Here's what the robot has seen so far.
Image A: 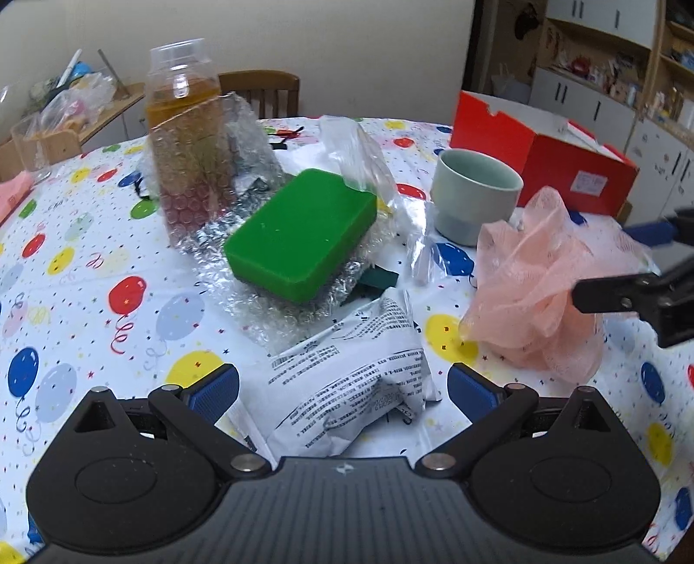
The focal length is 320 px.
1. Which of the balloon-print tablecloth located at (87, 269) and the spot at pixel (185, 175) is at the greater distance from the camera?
The balloon-print tablecloth located at (87, 269)
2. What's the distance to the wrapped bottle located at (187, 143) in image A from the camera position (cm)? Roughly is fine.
21cm
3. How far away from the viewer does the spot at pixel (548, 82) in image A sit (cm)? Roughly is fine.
174cm
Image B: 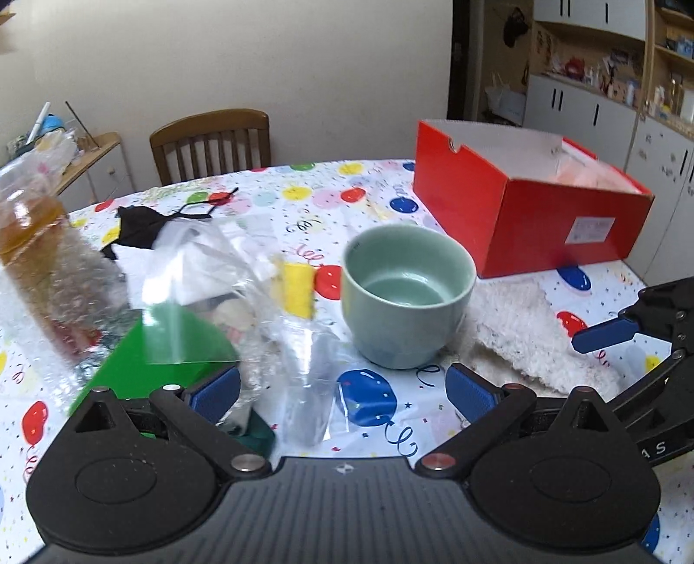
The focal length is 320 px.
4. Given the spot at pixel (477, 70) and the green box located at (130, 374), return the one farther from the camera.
The spot at pixel (477, 70)
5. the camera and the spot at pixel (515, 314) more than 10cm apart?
Yes
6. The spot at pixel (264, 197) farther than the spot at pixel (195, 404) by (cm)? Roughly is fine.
35cm
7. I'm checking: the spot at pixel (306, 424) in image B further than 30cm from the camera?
No
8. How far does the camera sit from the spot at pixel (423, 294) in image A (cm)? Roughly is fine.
26cm
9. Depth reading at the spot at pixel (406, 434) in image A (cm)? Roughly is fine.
18cm
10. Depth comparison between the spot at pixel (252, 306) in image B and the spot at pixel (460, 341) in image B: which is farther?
The spot at pixel (460, 341) in image B
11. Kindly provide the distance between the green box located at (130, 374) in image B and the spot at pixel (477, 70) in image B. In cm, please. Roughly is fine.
324cm
